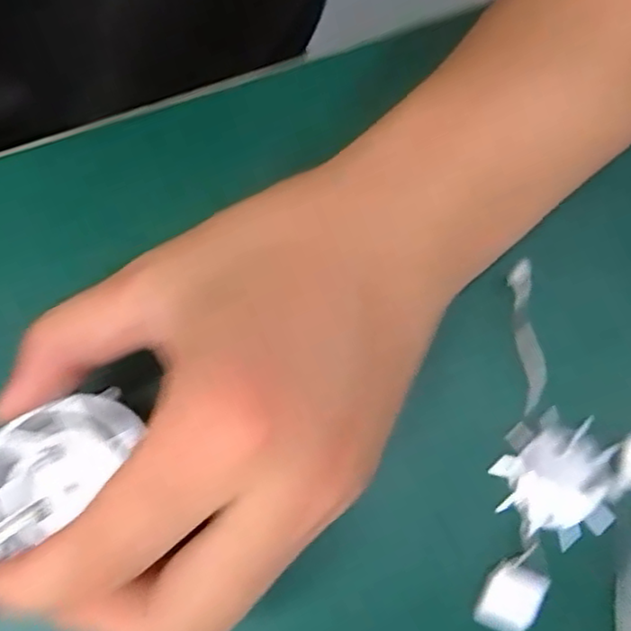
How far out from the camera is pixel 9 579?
0.154 metres

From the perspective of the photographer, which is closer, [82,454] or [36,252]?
[82,454]

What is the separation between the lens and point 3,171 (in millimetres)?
257

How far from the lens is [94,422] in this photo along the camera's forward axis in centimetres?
18.4

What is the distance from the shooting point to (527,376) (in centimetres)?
22.0

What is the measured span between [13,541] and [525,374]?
0.168 metres

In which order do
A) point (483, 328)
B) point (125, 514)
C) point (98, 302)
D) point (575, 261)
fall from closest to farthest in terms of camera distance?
point (125, 514) → point (98, 302) → point (483, 328) → point (575, 261)

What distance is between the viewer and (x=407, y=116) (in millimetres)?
190

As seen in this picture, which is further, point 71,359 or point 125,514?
point 71,359

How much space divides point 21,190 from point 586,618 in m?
0.256

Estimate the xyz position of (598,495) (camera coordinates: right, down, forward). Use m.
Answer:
(0.093, 0.060, 0.208)

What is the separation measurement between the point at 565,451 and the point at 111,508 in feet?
0.480

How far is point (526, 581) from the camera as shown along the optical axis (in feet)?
0.645

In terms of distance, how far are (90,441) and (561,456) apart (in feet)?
0.491

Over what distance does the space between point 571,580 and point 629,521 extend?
0.096 ft

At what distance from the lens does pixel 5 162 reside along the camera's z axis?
0.845ft

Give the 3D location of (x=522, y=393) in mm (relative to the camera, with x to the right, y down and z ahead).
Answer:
(71, 27, 218)

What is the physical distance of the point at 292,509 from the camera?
0.146 metres

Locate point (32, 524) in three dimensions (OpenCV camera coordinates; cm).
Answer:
(-7.9, 5.8, 17.5)

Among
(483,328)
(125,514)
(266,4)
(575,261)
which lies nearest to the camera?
(125,514)

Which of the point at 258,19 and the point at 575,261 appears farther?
the point at 258,19

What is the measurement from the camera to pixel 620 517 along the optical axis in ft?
0.679

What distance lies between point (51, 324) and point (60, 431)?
0.105 feet
